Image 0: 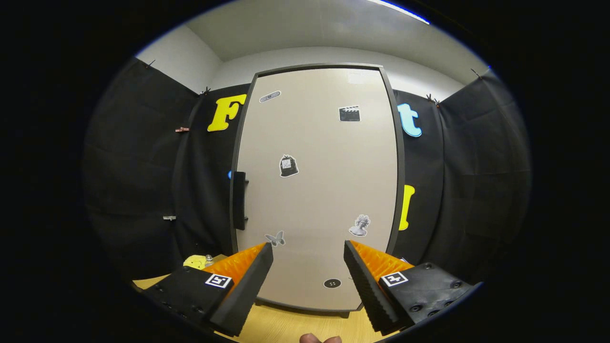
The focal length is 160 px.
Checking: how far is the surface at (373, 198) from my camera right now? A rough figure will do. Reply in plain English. The surface at (373, 198) sits 0.28 m from the camera.
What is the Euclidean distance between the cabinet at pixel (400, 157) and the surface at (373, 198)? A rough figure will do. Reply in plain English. The cabinet at pixel (400, 157) and the surface at (373, 198) are 0.11 m apart.
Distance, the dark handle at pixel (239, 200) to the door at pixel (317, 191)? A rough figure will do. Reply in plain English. The vector from the dark handle at pixel (239, 200) to the door at pixel (317, 191) has a length of 0.17 m.
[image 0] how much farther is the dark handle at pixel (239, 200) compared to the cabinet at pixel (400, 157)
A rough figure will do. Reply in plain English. Compared with the cabinet at pixel (400, 157), the dark handle at pixel (239, 200) is farther from the lens by 0.05 m.
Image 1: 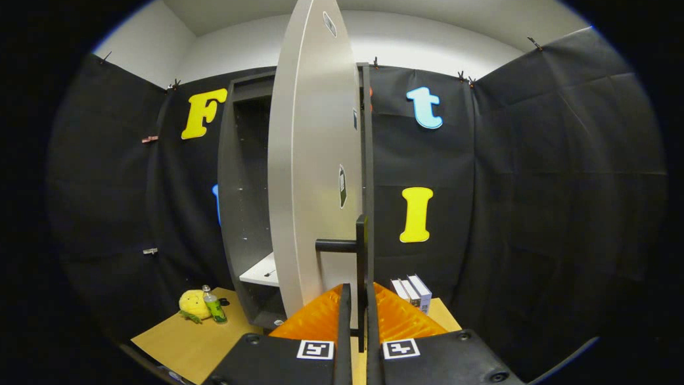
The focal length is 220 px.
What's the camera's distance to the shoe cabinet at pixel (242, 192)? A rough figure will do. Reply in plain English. Measured from the camera, the shoe cabinet at pixel (242, 192) is 0.59 m away.
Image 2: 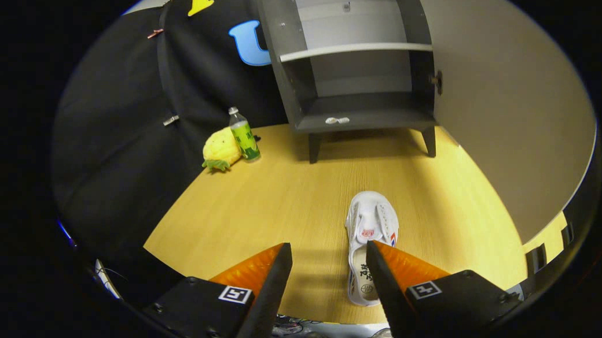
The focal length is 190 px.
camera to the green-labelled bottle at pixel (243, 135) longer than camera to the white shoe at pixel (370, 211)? yep
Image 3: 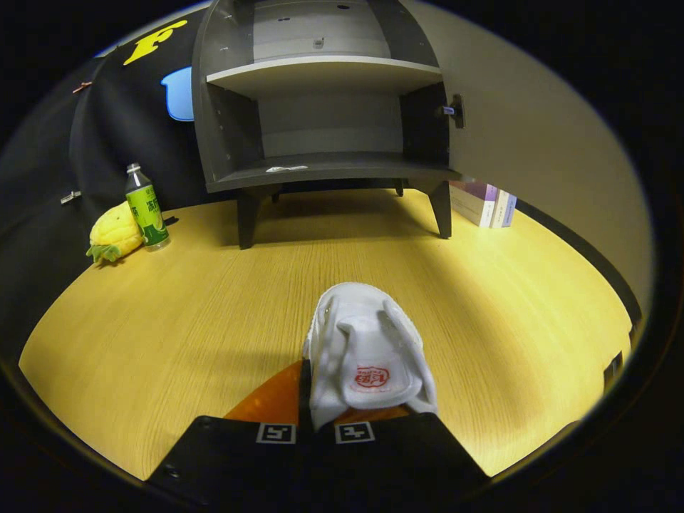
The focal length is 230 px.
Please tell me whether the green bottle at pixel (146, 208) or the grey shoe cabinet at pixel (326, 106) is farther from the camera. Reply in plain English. In this photo, of the green bottle at pixel (146, 208) and the grey shoe cabinet at pixel (326, 106), the more distant one is the grey shoe cabinet.
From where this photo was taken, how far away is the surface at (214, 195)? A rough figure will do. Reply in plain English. Seen from the camera, the surface at (214, 195) lies at a depth of 0.63 m.
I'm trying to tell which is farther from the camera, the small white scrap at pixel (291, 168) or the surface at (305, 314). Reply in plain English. Of the pair the small white scrap at pixel (291, 168) and the surface at (305, 314), the one farther out is the small white scrap at pixel (291, 168).
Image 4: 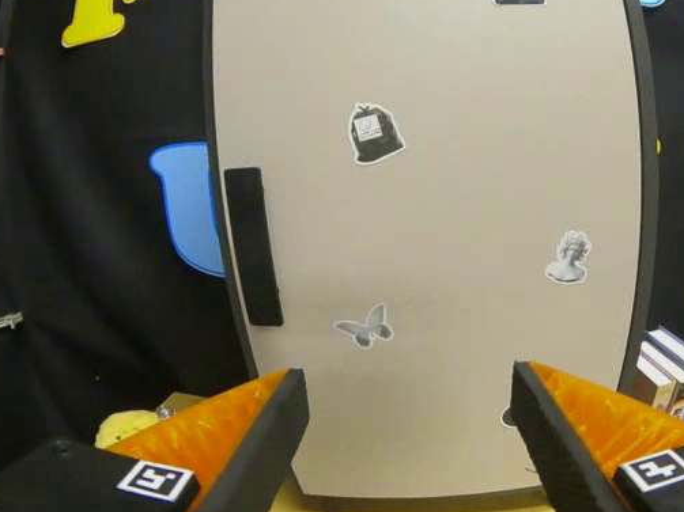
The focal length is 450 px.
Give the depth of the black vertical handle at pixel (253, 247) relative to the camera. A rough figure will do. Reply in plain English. From the look of it, the black vertical handle at pixel (253, 247) is 0.37 m from the camera.
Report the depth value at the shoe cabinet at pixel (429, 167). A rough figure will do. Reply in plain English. The shoe cabinet at pixel (429, 167) lies at roughly 0.33 m from the camera.
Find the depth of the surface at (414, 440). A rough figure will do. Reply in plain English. In this image, the depth of the surface at (414, 440) is roughly 0.43 m.
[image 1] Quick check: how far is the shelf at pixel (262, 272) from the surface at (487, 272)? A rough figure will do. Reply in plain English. Between the shelf at pixel (262, 272) and the surface at (487, 272), the distance is 1.06 m.
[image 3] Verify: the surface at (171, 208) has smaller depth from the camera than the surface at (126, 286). nope
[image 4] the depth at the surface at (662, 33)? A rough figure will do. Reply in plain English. From where the picture was taken, the surface at (662, 33) is about 0.70 m away.
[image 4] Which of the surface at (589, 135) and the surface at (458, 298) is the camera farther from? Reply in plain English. From the camera's viewpoint, the farther of the surface at (589, 135) and the surface at (458, 298) is the surface at (458, 298).
